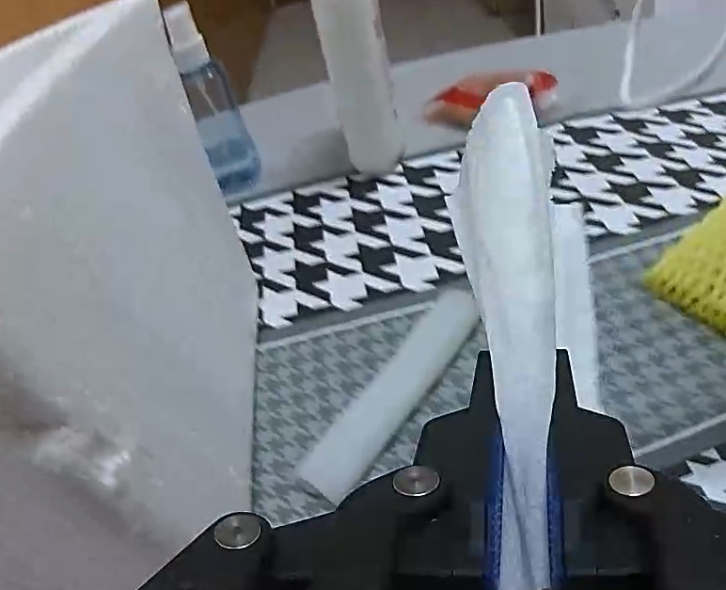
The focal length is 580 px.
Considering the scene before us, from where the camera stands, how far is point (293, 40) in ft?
9.473

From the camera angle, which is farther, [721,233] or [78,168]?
[721,233]

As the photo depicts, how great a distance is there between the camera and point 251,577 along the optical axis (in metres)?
0.069

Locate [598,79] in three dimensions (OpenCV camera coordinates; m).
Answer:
(0.173, -0.162, 0.388)

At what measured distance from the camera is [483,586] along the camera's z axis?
0.234 ft

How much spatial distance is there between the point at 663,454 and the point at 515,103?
0.442 ft

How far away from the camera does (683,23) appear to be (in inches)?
17.51

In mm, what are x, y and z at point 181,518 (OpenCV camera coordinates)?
(-56, 66, 158)

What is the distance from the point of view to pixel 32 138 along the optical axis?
0.394 ft

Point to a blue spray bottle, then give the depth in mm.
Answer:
[214, 108], 354 mm

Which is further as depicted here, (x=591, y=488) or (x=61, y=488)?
(x=61, y=488)

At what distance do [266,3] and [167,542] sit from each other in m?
3.686

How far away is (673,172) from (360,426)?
22.7 centimetres

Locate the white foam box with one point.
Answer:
[16,269]

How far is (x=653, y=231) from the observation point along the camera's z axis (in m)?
0.263

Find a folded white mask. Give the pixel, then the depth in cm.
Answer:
[515, 241], 11.5 cm

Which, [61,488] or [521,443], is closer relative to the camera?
[521,443]

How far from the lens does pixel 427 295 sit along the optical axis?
0.274 meters

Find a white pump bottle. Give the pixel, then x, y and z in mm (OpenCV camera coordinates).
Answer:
(352, 4), at (-12, -155, 287)

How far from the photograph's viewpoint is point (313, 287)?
297mm

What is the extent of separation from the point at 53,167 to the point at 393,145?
24.9 cm
